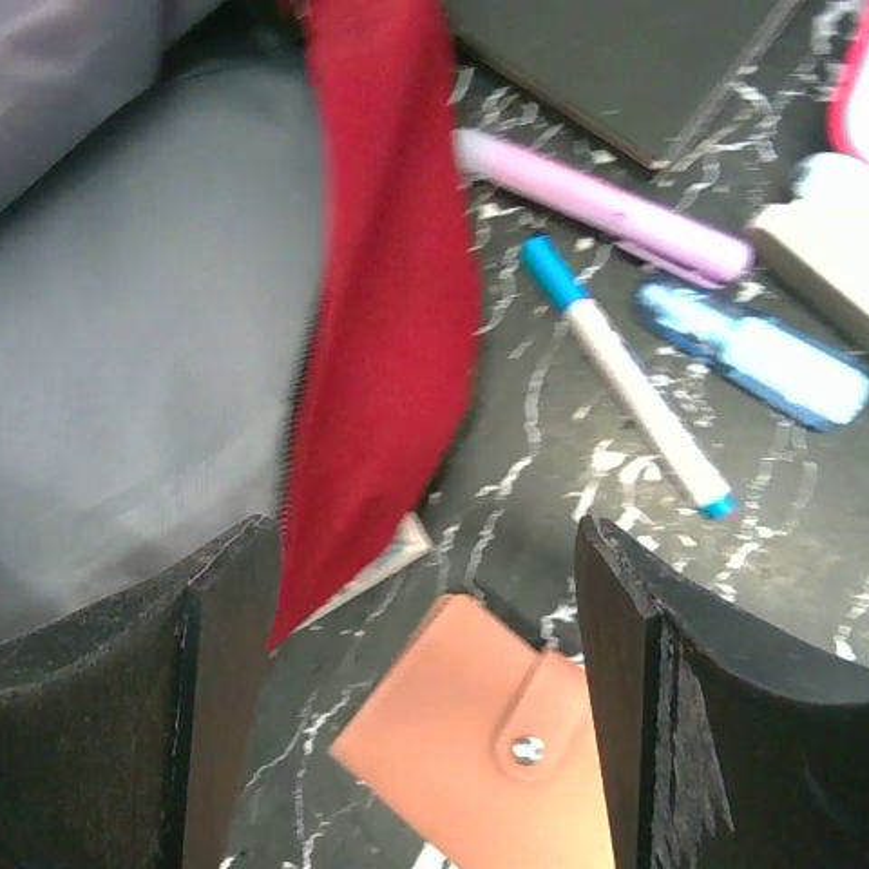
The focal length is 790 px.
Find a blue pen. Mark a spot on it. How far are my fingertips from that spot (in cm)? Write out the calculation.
Where the fingertips would meet: pixel (423, 535), depth ≈ 14.9 cm
Blue pen: pixel (668, 435), depth ≈ 28.2 cm
Forward = object depth - fingertip depth = 28.2 - 14.9 = 13.3 cm
Right of the fingertips ≈ 8.1 cm
Down from the fingertips ≈ -2.0 cm
Total distance = sqrt(forward^2 + right^2 + down^2) = sqrt(13.3^2 + 8.1^2 + (-2.0)^2) = 15.7 cm
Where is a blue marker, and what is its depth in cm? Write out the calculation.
Location: (797, 372)
Edge pixels: (636, 295), (861, 407)
Span in pixels = sqrt((861 - 636)^2 + (407 - 295)^2) = 251 px
Physical span ≈ 8.6 cm
Distance from the camera = focal length * physical span / span in pixels = 790 * 8.6 / 251 = 27.1 cm
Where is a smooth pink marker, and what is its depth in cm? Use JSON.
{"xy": [658, 234], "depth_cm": 27.7}
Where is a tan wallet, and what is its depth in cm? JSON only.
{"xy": [466, 741], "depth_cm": 27.1}
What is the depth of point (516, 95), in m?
0.309
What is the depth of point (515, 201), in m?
0.306
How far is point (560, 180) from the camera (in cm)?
28.5
